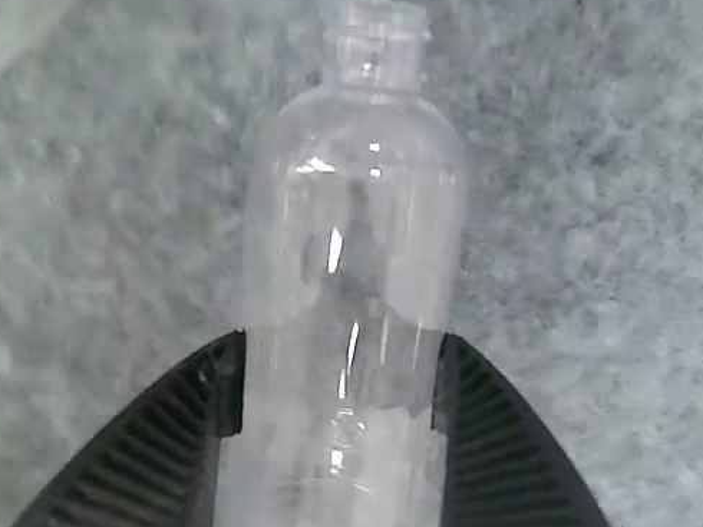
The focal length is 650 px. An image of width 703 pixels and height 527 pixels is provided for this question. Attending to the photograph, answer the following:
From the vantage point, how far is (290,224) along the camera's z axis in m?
0.133

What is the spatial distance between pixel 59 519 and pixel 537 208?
0.114 metres

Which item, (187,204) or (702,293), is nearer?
(187,204)

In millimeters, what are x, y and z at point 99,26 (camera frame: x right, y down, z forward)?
(-49, -46, 124)

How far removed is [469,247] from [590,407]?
0.185ft

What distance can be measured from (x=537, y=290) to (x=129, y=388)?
9.7cm

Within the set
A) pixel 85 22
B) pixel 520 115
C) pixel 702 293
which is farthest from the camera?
pixel 702 293

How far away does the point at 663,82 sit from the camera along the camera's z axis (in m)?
0.149

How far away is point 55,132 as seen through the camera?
0.414ft

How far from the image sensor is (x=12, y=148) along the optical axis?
125mm

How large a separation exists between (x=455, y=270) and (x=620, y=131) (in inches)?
1.96

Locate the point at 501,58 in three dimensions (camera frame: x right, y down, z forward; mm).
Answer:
(32, -44, 140)

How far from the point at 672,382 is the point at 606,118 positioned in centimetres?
7.2

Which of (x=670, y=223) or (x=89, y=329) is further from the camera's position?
(x=670, y=223)

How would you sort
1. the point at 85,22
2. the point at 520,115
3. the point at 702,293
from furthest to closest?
the point at 702,293, the point at 520,115, the point at 85,22

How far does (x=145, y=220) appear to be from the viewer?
5.26 inches

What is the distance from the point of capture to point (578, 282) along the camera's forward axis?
158mm

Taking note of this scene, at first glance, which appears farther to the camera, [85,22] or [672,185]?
[672,185]

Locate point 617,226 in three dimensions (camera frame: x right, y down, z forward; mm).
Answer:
(63, -9, 156)

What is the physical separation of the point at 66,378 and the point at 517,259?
0.344ft

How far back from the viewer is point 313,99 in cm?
12.9

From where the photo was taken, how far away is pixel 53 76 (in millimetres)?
124

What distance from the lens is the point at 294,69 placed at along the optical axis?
0.131m
